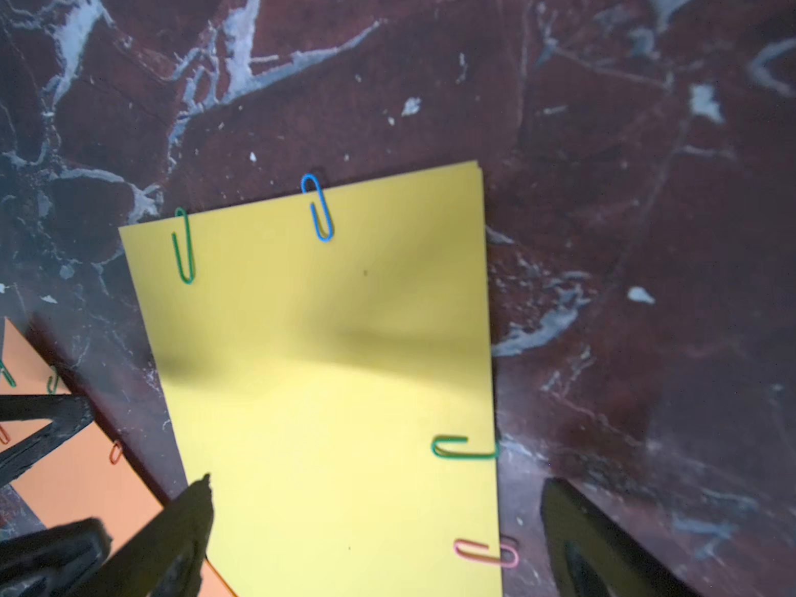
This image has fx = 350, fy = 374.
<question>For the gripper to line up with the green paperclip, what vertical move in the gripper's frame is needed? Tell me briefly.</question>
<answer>A correction of 4.4 centimeters up.</answer>
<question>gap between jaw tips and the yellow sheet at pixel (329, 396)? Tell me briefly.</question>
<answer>That's about 4.3 centimeters.</answer>
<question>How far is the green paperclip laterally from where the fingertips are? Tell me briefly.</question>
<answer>Approximately 7.9 centimeters left.</answer>
